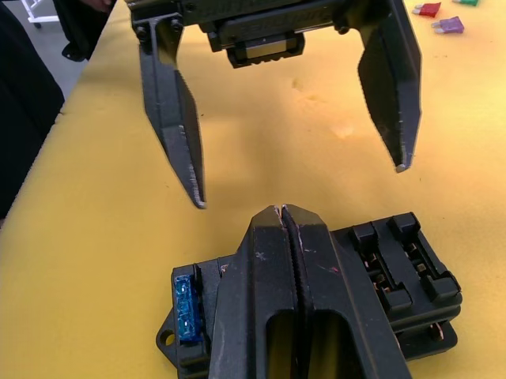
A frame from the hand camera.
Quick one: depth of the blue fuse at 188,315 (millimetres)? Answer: 100
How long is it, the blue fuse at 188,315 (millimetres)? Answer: 21
